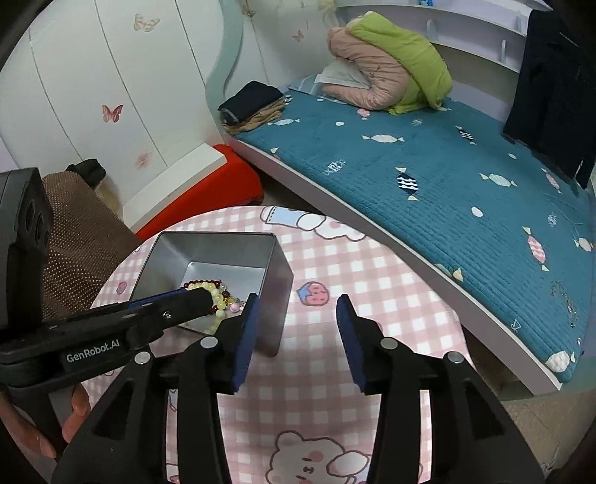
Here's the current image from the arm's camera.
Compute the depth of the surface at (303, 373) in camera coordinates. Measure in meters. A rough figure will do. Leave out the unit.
0.18
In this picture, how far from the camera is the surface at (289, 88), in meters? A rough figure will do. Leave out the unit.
1.30
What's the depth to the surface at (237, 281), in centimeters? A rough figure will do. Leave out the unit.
24
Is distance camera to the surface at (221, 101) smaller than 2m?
Yes
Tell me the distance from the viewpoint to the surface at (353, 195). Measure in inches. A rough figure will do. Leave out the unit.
26
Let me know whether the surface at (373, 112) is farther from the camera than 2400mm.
No
